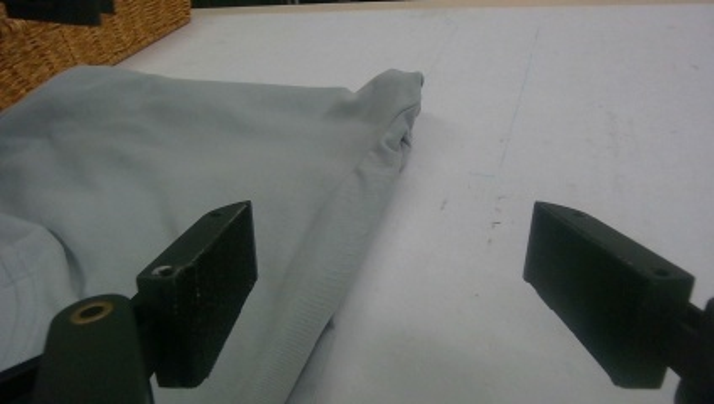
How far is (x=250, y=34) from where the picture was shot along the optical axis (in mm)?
441

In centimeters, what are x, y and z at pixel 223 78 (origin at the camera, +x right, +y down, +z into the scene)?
(-13.2, -12.2, 36.1)

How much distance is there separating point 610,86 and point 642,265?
0.23 metres

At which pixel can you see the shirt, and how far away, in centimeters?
[167,143], 28.6 centimeters

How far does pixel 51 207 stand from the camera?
9.51 inches

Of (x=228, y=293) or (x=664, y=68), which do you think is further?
(x=664, y=68)

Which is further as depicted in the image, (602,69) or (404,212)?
(602,69)

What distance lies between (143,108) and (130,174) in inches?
3.17

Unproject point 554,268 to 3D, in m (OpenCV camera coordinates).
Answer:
(0.047, 0.016, 0.087)

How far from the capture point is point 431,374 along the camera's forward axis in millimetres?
134

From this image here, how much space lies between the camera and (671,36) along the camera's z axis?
271mm

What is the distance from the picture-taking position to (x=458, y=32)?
1.115ft

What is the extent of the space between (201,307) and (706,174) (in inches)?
9.01

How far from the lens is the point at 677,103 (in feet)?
0.71

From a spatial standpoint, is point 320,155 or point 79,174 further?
point 79,174

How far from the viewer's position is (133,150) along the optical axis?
28.2 cm

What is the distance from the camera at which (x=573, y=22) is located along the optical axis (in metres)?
0.31

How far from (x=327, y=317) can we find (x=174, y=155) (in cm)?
18.8
